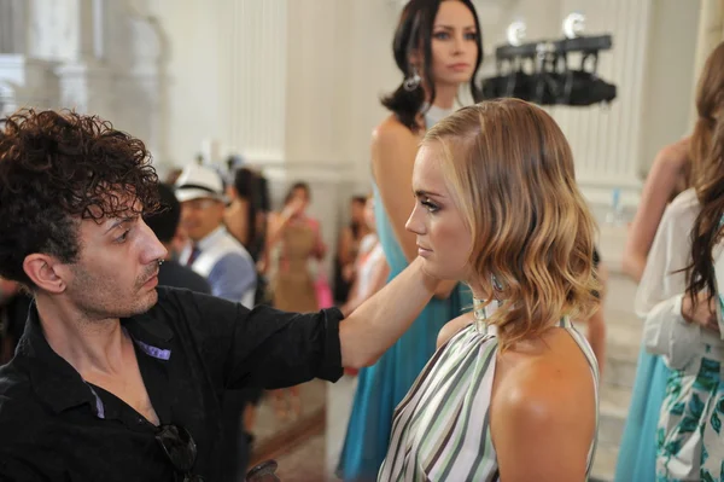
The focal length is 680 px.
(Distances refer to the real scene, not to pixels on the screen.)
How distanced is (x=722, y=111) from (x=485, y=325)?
944mm

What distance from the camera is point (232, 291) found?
124 inches

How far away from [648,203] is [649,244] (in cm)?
13

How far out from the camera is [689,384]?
1.73 metres

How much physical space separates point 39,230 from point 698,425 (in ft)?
5.05

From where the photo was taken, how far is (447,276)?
3.89ft

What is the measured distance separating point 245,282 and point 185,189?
24.5 inches

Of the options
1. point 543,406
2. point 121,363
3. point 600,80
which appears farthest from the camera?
point 600,80

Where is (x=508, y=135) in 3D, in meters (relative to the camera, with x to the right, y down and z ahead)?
(0.23, -0.17, 1.08)

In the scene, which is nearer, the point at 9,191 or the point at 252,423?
the point at 9,191

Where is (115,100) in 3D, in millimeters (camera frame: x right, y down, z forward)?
(-2856, -1620, 7906)

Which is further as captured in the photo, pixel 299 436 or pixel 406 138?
pixel 299 436

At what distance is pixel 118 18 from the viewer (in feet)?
25.5

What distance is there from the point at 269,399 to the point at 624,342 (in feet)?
8.06

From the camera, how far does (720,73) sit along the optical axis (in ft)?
5.77

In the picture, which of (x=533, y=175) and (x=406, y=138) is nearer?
(x=533, y=175)

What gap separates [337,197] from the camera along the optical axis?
7.28m

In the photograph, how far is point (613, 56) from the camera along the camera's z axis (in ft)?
16.7

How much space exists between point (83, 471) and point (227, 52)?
634cm

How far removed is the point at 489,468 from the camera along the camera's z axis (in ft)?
3.41

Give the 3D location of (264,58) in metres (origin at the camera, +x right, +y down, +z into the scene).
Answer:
(-0.97, -1.82, 6.83)

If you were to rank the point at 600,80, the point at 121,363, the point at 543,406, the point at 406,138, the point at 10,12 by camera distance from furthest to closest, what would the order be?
the point at 10,12 → the point at 600,80 → the point at 406,138 → the point at 121,363 → the point at 543,406

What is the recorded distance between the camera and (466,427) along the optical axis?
1065 millimetres
